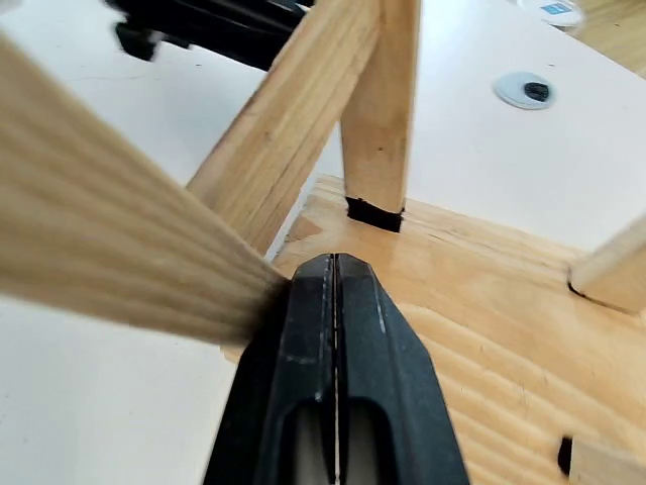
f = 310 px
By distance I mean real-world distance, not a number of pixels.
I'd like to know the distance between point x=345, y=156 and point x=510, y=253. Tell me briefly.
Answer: Around 5.0 inches, point to point.
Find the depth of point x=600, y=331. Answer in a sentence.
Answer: It's about 7.0 inches away.
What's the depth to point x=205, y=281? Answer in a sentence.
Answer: I'd say 2.4 inches.
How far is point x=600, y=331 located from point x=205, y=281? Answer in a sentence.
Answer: That's roughly 8.7 inches.
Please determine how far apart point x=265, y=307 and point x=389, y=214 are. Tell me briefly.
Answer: About 5.9 inches, straight-line.
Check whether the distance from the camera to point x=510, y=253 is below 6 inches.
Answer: no
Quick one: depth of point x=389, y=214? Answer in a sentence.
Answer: Point x=389, y=214 sits about 8.2 inches away.
